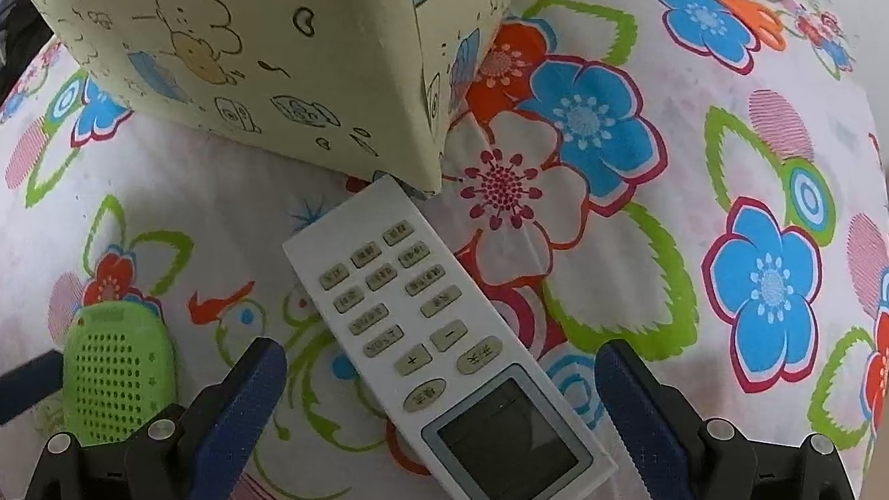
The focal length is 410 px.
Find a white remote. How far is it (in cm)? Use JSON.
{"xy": [437, 356], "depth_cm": 11.3}
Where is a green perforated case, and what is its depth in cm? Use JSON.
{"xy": [116, 352], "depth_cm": 12.4}
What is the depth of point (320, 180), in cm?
15.7
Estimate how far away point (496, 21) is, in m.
0.157
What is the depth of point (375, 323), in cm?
11.7
